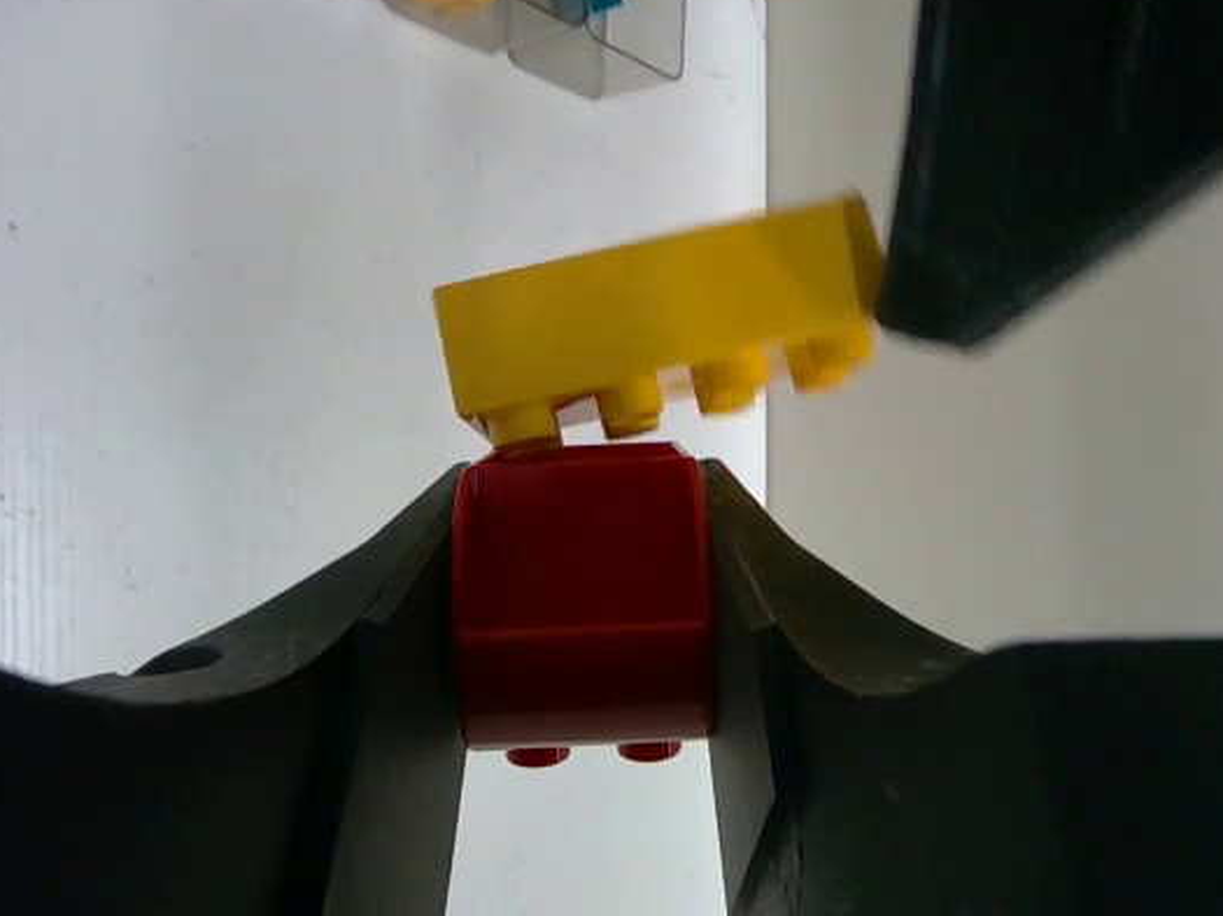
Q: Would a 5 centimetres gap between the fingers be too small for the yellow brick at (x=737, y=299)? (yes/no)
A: no
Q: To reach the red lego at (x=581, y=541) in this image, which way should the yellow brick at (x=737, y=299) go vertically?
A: down
